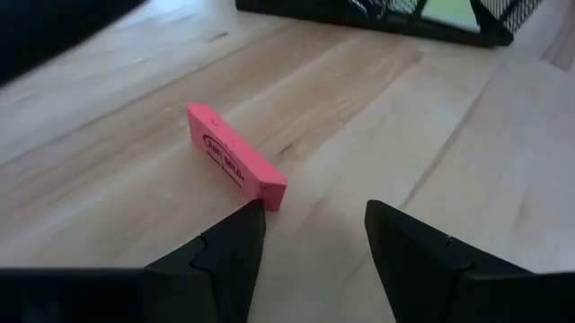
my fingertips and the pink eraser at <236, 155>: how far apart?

0.039 meters.

